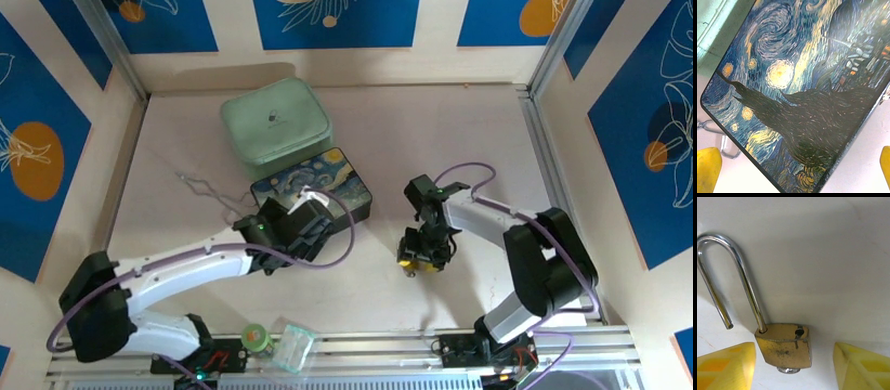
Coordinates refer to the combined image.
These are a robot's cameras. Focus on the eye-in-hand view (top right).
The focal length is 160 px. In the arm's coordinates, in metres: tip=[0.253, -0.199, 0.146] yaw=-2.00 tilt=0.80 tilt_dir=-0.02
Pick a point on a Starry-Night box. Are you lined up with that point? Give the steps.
Starry-Night box: pixel (809, 80)
Where the gripper would land if lowered vertically: (819, 149)
Error right in the picture ≈ -0.005 m
Error up in the picture ≈ 0.059 m
Picture right, in the arm's axes = (cos(yaw), sin(yaw)) = (cos(-2.00), sin(-2.00)) = (-0.416, -0.909)
Picture up, in the arm's axes = (-sin(yaw), cos(yaw)) = (0.909, -0.416)
Move = error right × picture right + error up × picture up = -0.005 × (-0.416, -0.909) + 0.059 × (0.909, -0.416) = (0.056, -0.020) m
Target = tip + move = (0.253, -0.199) + (0.056, -0.020) = (0.309, -0.219) m
Distance to move = √(0.056² + (-0.020)²) = 0.059 m
Lined up (within 0.02 m)? 0.059 ≥ 0.02, so no
